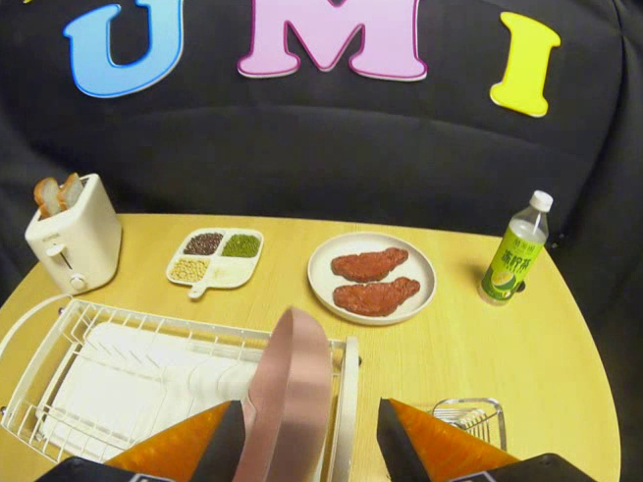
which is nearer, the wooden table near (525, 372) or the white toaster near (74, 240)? the wooden table
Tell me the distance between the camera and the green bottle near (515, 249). 39.5cm
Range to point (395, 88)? 56.3cm
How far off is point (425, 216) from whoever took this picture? 74.8cm
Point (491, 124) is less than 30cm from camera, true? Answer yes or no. no
